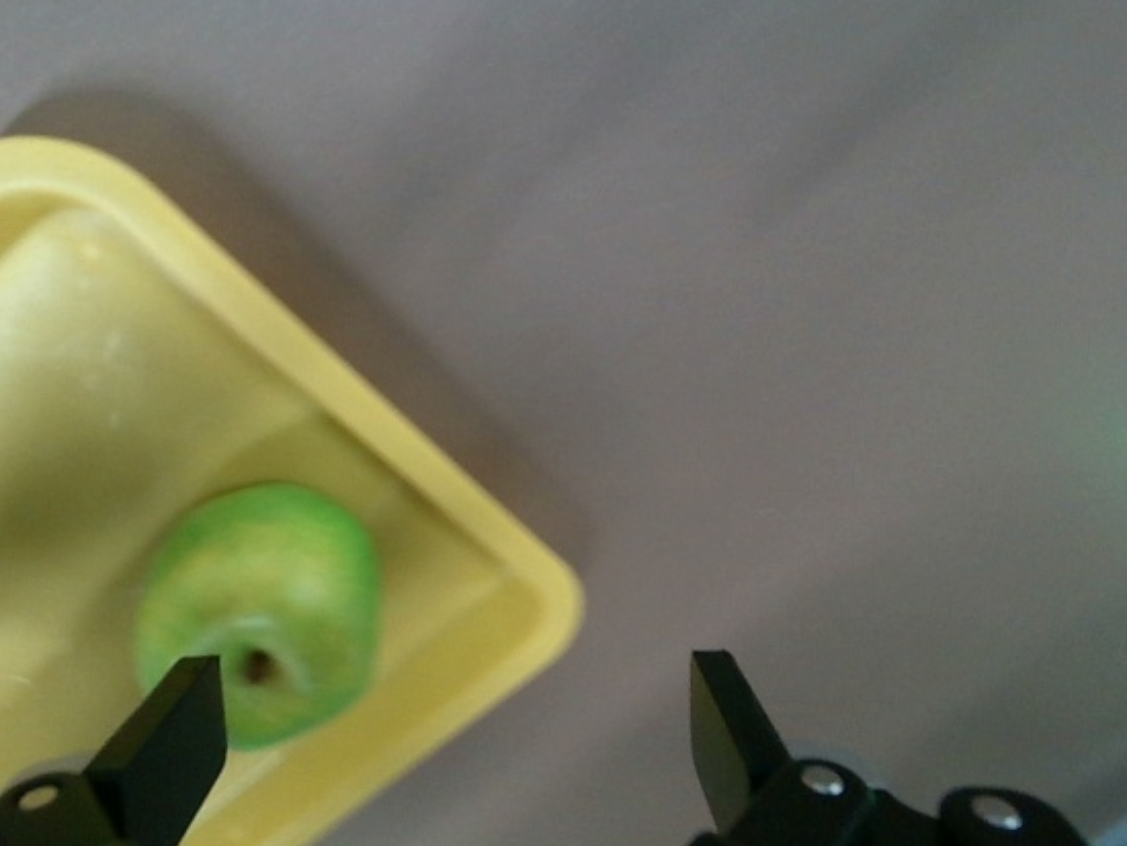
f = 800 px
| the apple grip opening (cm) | 7 |
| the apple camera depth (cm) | 24 |
